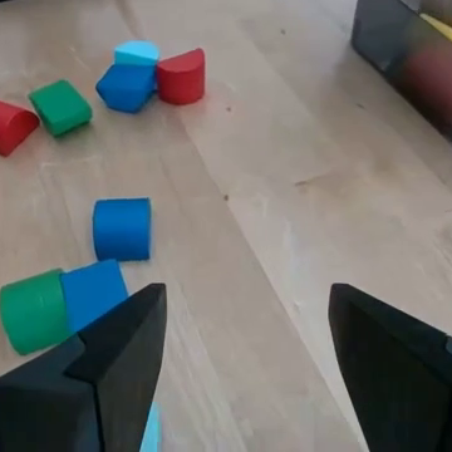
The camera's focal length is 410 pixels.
**Which way, up or down in the image, would the blue cylinder @ <121, 229> have to slide to end up at the green cylinder @ <32, 312>?
Options: down | up**
down

**I'm curious, is the blue cylinder @ <121, 229> wider than 79 mm?
Options: Yes | No**
No

**Which direction, right or left, gets the green cylinder @ <32, 312> over to the blue cylinder @ <121, 229>?
Options: right | left**
right

**For horizontal centring in the photo, must the blue block @ <94, 291> travel left or right?
Options: left | right**
right

